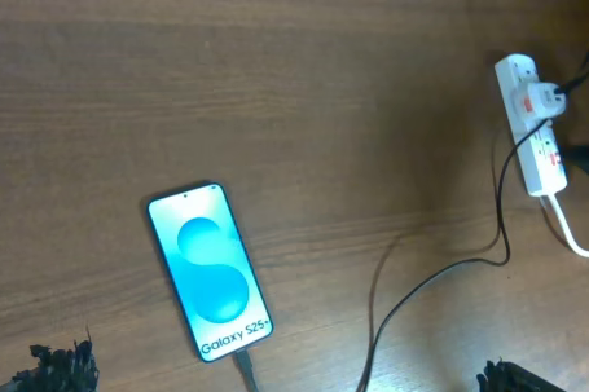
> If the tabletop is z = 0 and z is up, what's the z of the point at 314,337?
0mm.
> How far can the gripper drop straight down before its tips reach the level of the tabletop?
313mm.
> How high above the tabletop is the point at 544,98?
60mm.
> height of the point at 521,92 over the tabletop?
34mm.
